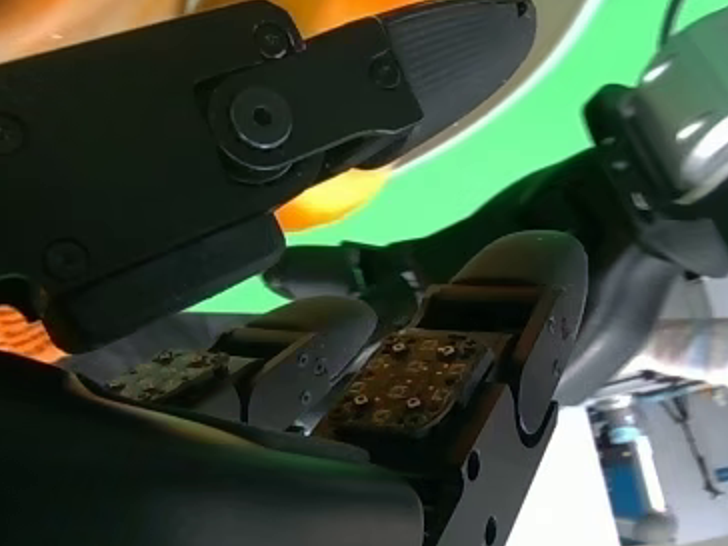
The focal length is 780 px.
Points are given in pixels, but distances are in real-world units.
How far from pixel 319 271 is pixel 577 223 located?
101 millimetres

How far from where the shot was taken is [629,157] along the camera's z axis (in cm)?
24.6

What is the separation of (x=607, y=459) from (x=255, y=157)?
9.907 feet

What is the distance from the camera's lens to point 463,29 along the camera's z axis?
9.9cm

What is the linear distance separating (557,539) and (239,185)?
8.307 feet

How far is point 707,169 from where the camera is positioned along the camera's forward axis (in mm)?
223

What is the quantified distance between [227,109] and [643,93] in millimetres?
201

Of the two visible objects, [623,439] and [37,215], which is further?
[623,439]

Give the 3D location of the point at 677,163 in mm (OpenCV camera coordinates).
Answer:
(95, -34, 230)

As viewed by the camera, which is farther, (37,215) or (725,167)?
(725,167)

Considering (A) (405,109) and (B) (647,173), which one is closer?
(A) (405,109)

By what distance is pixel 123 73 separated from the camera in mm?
75

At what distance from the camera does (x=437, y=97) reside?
3.84 inches

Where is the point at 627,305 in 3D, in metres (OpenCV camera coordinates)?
(0.092, 0.011, 0.266)

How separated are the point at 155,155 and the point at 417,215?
0.490 metres

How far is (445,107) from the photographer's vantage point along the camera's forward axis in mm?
99

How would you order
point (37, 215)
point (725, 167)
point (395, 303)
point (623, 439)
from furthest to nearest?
point (623, 439) → point (395, 303) → point (725, 167) → point (37, 215)

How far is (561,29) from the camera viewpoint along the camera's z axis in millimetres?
169

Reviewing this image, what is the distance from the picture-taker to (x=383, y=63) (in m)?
0.090

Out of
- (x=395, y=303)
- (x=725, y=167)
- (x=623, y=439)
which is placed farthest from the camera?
(x=623, y=439)

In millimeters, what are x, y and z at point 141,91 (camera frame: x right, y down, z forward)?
(-21, -17, 76)

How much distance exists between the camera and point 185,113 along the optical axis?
7.9cm

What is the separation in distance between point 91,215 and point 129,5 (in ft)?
0.226
